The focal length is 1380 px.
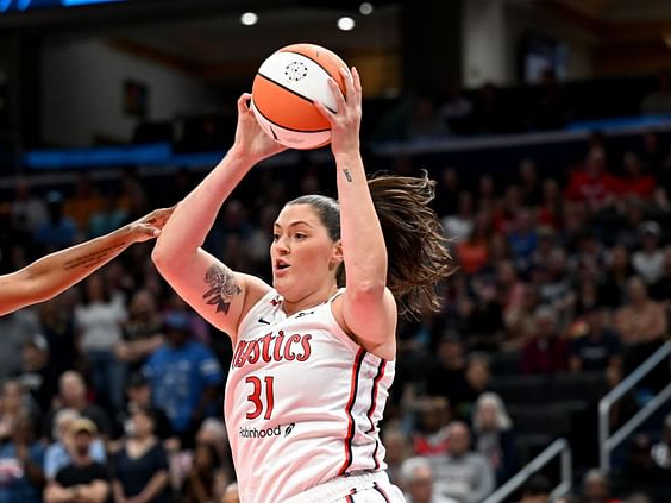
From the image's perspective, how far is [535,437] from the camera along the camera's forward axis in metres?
13.0

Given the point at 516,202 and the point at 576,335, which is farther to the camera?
the point at 516,202

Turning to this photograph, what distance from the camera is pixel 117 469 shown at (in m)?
12.1

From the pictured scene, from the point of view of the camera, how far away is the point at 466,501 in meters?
11.5

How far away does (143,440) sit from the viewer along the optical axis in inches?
476

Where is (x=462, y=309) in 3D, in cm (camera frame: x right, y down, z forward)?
(135, 62, 1481)

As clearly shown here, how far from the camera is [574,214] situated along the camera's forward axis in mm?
15794

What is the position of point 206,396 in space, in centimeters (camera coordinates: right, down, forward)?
(-126, 141, 1345)

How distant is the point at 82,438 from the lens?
11.6 meters

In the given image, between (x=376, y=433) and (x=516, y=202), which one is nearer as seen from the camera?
(x=376, y=433)

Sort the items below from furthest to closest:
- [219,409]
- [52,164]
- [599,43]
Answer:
[599,43] > [52,164] > [219,409]

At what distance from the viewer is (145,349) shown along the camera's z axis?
14.4 meters

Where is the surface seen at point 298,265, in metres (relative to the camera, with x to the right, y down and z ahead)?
(-0.12, 0.05, 4.49)

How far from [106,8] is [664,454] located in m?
7.33

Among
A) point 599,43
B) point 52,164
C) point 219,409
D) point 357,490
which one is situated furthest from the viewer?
point 599,43

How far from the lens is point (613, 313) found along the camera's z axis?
13.8 metres

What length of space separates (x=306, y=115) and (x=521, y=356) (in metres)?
9.46

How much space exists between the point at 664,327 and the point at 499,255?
2680 mm

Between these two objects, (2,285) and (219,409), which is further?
(219,409)

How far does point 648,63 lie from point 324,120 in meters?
24.6

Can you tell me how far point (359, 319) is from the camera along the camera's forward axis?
4236 mm

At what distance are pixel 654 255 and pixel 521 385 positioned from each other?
2259 millimetres

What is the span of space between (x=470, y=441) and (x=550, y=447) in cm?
77
